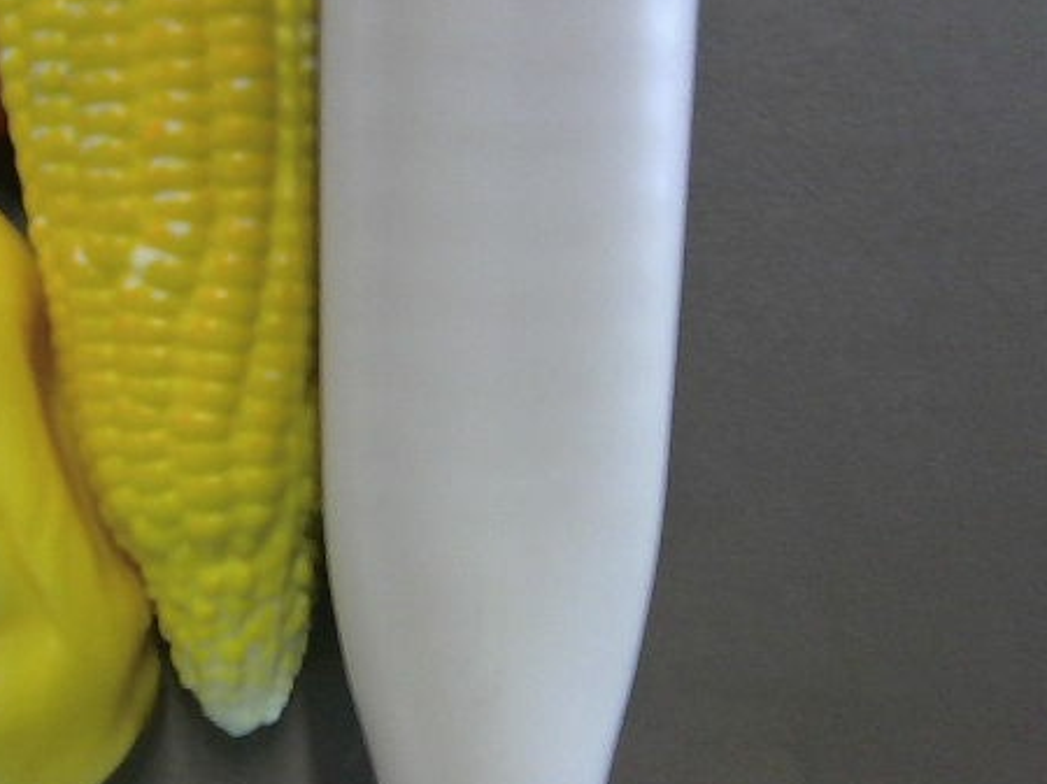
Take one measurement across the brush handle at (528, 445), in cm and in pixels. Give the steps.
Real span ≈ 3.6 cm
Edge pixels: (324, 444), (666, 447)
Span in the image = √((666 − 324)² + (447 − 444)²) = 342 px
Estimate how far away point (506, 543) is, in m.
0.105
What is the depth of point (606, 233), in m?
0.101
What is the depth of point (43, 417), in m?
0.142
